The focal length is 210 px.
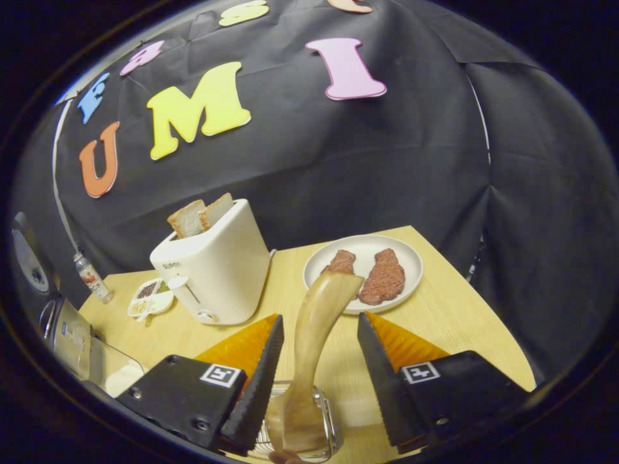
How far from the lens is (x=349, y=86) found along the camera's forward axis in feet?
1.364

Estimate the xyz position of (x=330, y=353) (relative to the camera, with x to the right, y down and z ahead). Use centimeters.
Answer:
(2.5, 17.1, 21.8)

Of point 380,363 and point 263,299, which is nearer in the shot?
point 380,363

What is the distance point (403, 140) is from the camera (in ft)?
1.584

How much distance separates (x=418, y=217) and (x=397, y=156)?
0.223m

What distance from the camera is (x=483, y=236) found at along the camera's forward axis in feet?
2.053

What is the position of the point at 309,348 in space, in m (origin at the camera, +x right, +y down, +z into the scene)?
(0.000, 0.083, 0.113)

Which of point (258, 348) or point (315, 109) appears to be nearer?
point (258, 348)

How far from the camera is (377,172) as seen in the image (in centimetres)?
52.7

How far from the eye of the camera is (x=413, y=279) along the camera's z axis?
288 millimetres

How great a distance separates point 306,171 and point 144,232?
61.4cm

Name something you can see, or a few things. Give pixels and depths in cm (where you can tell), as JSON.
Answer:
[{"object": "holder", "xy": [329, 419]}, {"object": "toaster", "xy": [216, 270], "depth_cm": 25.2}, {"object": "plate", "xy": [409, 258], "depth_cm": 33.6}, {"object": "spoon", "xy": [313, 341], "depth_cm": 11.4}]

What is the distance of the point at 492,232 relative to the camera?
22.19 inches

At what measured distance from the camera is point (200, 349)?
9.51 inches

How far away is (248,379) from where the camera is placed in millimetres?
68

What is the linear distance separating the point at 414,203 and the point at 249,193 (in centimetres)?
48.0

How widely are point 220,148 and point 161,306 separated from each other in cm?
47.7

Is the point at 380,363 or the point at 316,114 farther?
the point at 316,114
